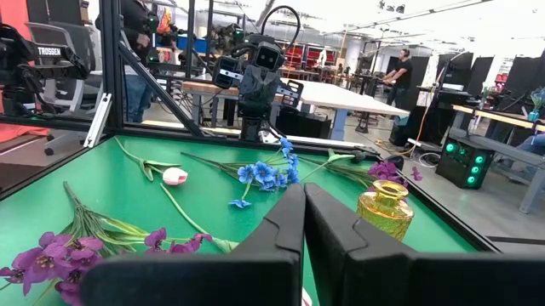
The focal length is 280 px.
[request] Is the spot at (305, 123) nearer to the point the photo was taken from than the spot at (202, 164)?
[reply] Nope
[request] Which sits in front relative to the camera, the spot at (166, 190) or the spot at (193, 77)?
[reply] spot at (166, 190)
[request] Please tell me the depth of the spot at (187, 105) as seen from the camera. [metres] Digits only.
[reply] 2.13
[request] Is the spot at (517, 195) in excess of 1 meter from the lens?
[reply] Yep
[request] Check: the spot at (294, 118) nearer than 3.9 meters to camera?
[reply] Yep
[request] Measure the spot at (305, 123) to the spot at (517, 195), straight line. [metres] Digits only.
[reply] 2.46
